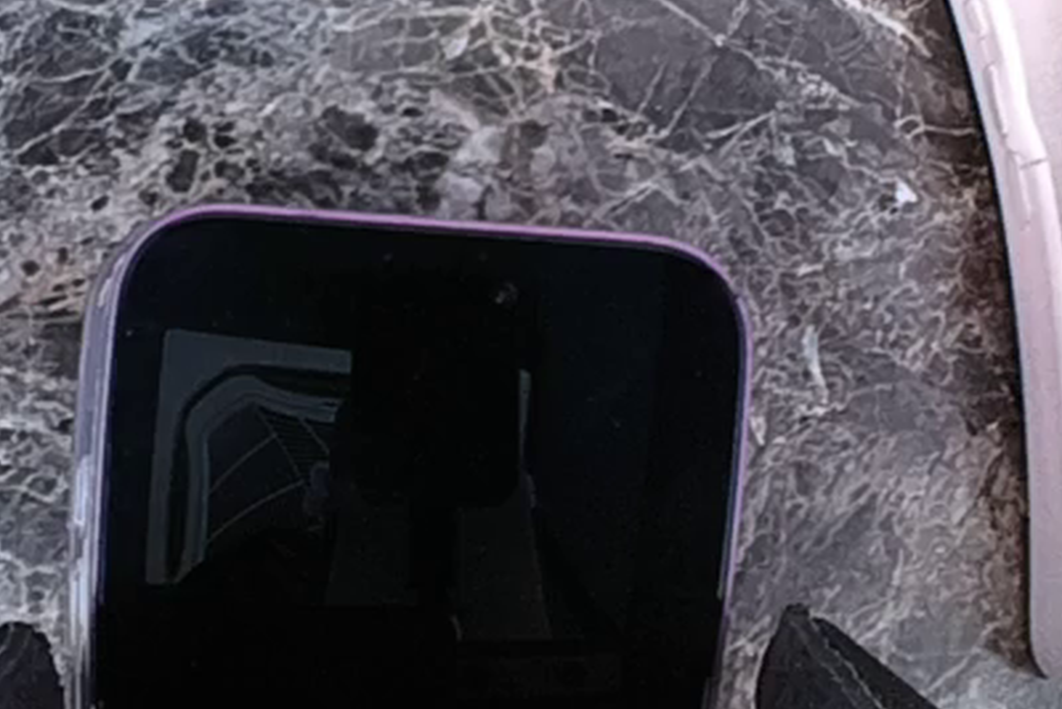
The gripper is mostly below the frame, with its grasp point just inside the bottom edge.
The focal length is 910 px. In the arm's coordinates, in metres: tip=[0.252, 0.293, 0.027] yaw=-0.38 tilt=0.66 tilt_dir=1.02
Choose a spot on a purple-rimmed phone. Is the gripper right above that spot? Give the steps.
Purple-rimmed phone: pixel (410, 487)
Spot straight below the gripper: (413, 685)
Error right in the picture: about -0.001 m
Error up in the picture: about 0.024 m
Picture right, in the arm's axes = (cos(yaw), sin(yaw)) = (cos(-0.38), sin(-0.38)) = (0.929, -0.371)
Picture up, in the arm's axes = (-sin(yaw), cos(yaw)) = (0.371, 0.929)
Move = error right * picture right + error up * picture up = -0.001 * (0.929, -0.371) + 0.024 * (0.371, 0.929) = (0.008, 0.023) m
Target = tip + move = (0.252, 0.293) + (0.008, 0.023) = (0.260, 0.316) m
Length of the move = sqrt(0.008^2 + 0.023^2) = 0.024 m
Lined up (within 0.02 m)? 0.024 >= 0.02, so no
